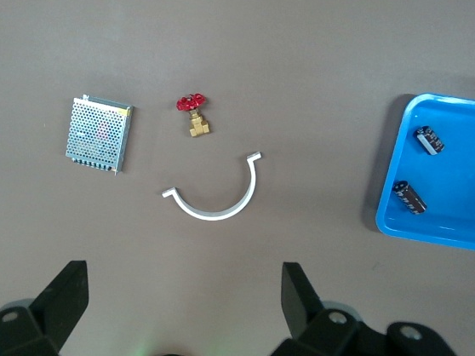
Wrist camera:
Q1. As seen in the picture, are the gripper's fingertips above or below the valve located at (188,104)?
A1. below

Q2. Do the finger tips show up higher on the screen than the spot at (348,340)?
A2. yes

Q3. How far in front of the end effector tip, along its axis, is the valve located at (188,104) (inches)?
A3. 16.5 in

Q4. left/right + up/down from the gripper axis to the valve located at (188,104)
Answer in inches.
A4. left by 0.8 in and up by 4.5 in

